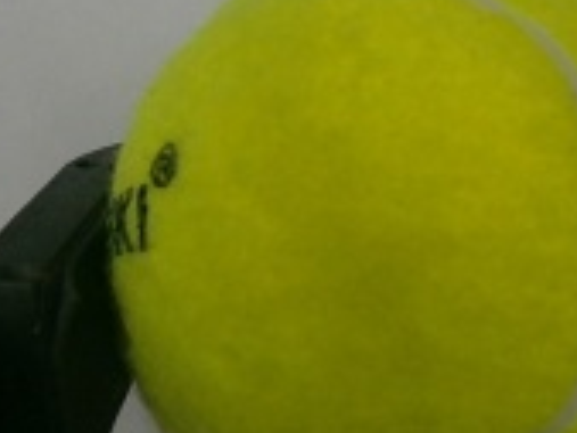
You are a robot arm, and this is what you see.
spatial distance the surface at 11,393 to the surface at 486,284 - 1.7 in
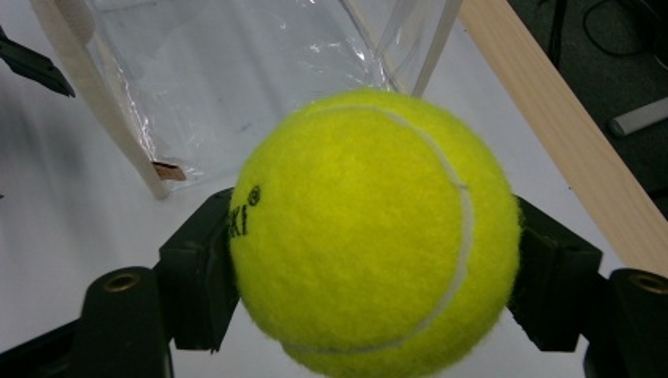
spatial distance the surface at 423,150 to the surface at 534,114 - 15.1 in
